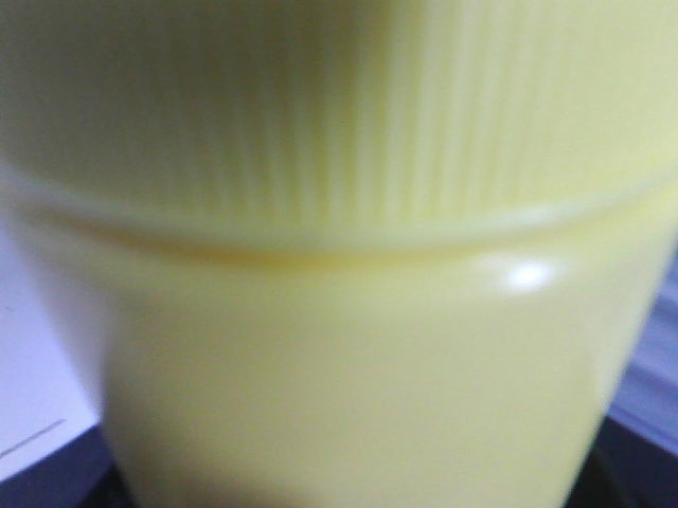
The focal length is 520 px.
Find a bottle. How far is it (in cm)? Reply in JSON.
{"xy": [358, 238], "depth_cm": 7.8}
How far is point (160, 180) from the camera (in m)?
0.078
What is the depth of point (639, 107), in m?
0.116
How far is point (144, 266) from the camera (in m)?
0.077
